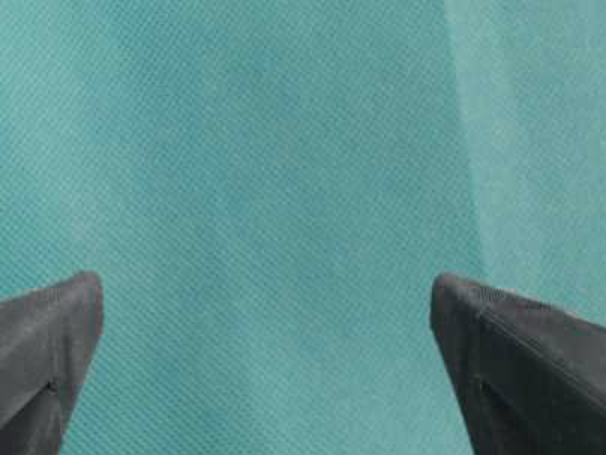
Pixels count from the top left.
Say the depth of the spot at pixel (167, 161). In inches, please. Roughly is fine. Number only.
9

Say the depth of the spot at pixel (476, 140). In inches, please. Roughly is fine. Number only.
9

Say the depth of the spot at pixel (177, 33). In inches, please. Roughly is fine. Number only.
9

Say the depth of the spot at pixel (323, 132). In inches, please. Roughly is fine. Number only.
9

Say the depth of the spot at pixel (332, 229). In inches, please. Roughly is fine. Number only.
9

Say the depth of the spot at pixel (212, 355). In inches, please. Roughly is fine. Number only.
8

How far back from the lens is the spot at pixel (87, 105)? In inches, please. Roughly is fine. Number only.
9

